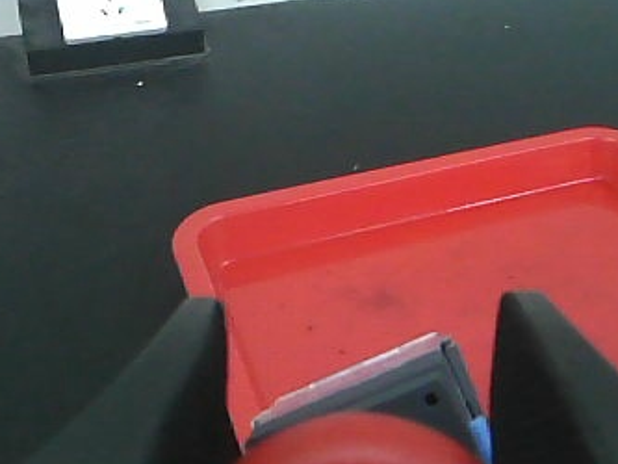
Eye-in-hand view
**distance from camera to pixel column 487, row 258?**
57 centimeters

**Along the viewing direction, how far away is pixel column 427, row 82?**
76 centimeters

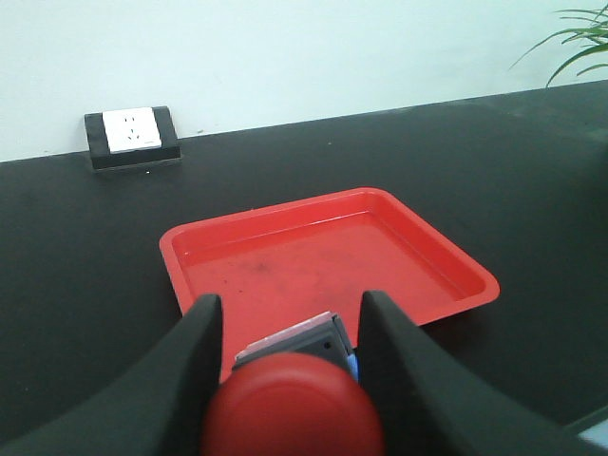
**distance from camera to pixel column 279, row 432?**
9 centimeters

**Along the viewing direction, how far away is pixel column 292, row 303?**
52 centimeters

